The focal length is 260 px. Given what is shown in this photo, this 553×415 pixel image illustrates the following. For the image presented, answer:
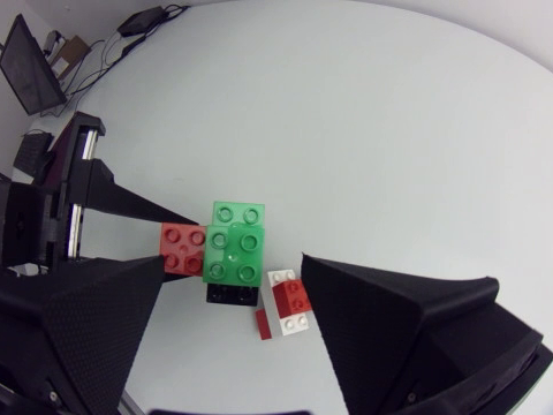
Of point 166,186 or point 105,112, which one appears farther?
point 105,112

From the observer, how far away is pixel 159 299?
1.022ft

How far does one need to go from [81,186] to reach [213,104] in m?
0.344

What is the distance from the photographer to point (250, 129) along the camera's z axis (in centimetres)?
37.8

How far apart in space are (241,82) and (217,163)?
172 millimetres

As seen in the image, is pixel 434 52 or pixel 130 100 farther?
pixel 130 100

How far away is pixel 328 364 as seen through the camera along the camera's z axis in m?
0.234

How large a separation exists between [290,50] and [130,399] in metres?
0.642

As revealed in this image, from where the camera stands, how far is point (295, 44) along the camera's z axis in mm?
434

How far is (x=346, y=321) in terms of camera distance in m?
0.081

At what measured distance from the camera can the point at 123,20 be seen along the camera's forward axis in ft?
3.076

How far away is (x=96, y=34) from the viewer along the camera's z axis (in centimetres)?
117.6

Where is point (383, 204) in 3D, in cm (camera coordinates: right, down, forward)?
(12.2, -0.2, 28.3)

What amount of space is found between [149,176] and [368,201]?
1.125 feet

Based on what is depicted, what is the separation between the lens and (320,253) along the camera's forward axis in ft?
0.930

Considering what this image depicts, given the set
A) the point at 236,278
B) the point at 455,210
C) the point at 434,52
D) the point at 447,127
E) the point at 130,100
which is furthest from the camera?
the point at 130,100

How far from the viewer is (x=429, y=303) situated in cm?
4.8

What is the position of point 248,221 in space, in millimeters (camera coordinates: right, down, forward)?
(-16, 8, 153)

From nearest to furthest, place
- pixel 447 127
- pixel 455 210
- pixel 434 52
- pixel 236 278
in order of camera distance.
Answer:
pixel 236 278 < pixel 455 210 < pixel 447 127 < pixel 434 52

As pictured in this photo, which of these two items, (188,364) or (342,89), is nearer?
(188,364)

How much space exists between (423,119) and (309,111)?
0.167 metres

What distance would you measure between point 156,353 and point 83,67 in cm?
131.6

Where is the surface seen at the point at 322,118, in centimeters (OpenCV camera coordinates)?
(6.6, -12.3, 35.0)
